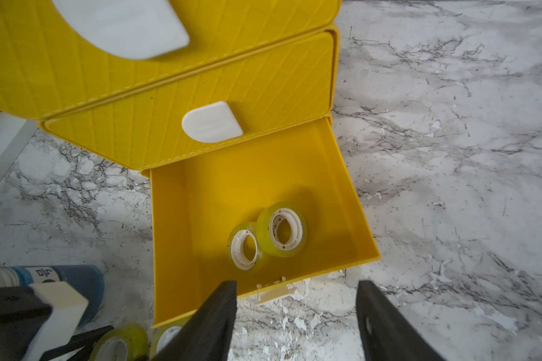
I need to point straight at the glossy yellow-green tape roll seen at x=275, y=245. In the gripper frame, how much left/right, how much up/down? Left 1.4 centimeters and down 4.2 centimeters.
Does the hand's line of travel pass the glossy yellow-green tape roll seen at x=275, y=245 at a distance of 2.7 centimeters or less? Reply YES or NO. NO.
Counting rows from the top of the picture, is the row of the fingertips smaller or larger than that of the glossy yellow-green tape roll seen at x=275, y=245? Larger.
